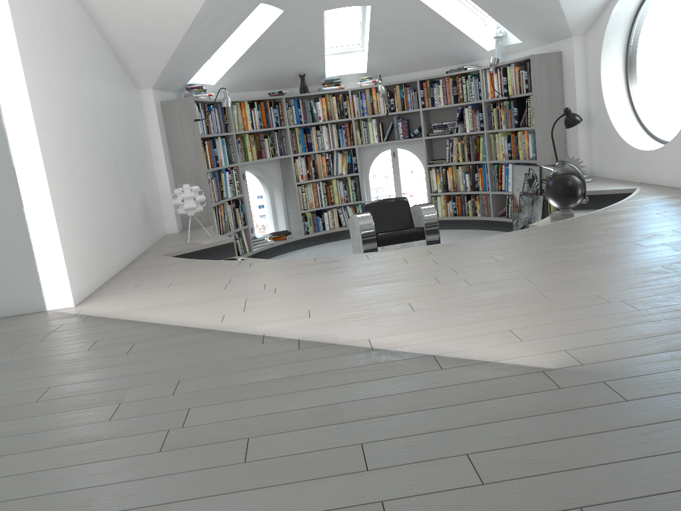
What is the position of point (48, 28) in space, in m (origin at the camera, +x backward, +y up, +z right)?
(-3.76, 1.34, -1.86)

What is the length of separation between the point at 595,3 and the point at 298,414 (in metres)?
5.31

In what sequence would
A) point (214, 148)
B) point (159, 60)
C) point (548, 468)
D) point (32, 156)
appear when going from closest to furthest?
point (548, 468), point (32, 156), point (159, 60), point (214, 148)

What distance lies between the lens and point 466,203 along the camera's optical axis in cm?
791

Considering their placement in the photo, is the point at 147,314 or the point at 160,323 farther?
the point at 147,314

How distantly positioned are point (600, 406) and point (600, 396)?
2.2 inches

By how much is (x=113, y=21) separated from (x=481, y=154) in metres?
4.64

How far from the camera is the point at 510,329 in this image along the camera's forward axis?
90.5 inches

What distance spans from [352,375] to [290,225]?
6.29m

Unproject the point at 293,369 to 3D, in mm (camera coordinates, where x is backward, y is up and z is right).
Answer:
(-2176, -486, -173)

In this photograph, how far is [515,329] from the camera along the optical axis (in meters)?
2.28

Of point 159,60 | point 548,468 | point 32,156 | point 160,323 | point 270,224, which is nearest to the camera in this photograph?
point 548,468

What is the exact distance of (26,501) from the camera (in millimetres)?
1541

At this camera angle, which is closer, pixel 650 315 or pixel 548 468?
pixel 548 468

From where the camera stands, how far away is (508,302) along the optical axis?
261 centimetres

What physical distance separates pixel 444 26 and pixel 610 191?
306 cm

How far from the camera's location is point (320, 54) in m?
7.68

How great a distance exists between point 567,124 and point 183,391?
5.13 metres

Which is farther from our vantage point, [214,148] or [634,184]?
[214,148]

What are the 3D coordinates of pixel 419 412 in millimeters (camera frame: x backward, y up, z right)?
(-1736, -515, 234)

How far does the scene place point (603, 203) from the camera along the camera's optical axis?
5365 millimetres

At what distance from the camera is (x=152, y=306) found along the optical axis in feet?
10.9

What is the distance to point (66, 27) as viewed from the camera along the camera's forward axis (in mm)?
4078
